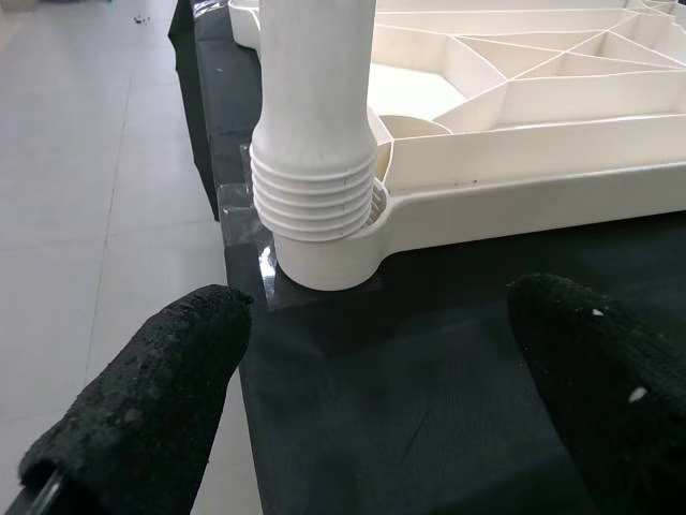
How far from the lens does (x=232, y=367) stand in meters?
0.091

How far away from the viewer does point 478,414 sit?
0.506ft

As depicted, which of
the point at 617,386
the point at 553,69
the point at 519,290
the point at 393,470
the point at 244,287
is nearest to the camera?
the point at 617,386

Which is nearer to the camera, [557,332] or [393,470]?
[557,332]

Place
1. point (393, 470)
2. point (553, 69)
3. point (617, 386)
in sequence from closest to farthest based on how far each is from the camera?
point (617, 386)
point (393, 470)
point (553, 69)

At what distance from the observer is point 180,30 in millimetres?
701

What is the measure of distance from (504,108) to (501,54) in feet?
0.329

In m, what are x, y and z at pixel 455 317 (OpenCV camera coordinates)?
(0.046, 0.025, 0.184)

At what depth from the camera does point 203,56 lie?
389 mm

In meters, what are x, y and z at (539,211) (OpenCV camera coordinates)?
(0.096, -0.023, 0.216)

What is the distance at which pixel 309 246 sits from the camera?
17.1 centimetres

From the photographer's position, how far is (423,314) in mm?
184

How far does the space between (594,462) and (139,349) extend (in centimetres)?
7.5

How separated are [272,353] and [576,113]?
0.854ft

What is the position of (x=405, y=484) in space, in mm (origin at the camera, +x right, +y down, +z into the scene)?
(18, 70, 135)

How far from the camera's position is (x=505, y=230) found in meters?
0.217

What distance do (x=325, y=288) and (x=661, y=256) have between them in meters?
0.175

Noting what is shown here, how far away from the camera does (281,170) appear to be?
14.7cm

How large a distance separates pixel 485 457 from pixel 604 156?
0.552ft

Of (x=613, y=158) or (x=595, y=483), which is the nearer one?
(x=595, y=483)

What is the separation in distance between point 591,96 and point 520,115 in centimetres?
5.6

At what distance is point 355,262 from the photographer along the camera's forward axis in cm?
18.3
